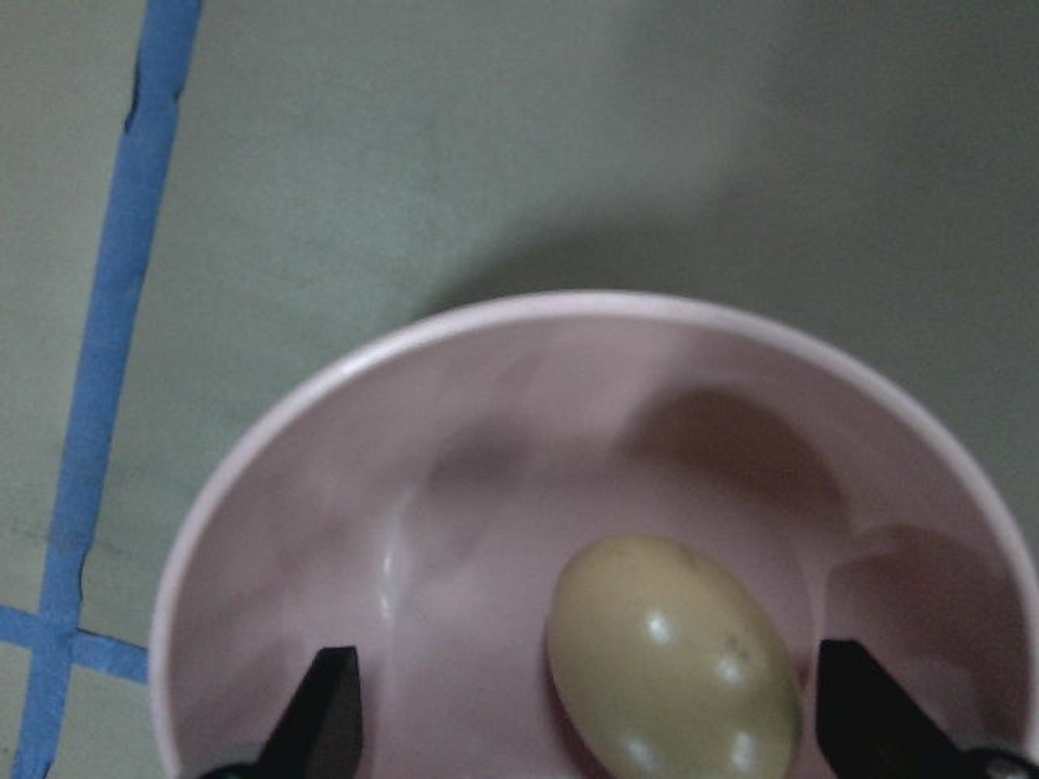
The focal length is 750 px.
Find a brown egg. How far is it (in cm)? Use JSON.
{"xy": [672, 669], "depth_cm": 13.4}
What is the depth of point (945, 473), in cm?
10.1
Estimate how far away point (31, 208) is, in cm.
15.1
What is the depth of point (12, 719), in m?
0.19
